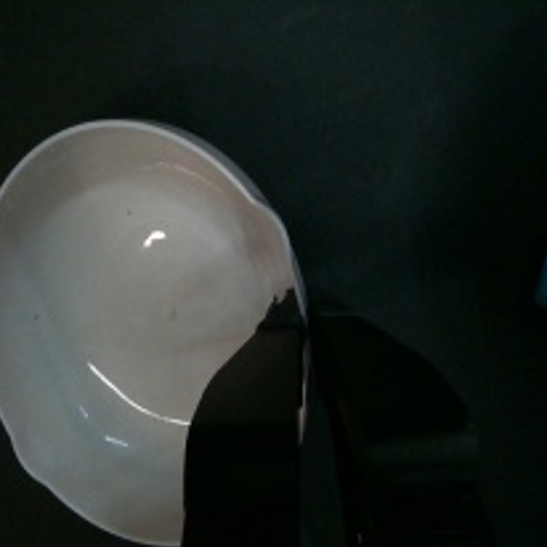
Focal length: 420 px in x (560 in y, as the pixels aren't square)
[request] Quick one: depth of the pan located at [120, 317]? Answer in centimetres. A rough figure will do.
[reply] 16 centimetres
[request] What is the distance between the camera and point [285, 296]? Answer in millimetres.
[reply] 133 millimetres
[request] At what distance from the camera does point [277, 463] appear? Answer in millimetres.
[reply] 72 millimetres
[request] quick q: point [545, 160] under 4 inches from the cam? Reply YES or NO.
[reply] NO
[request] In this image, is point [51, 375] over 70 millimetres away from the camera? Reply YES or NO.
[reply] YES
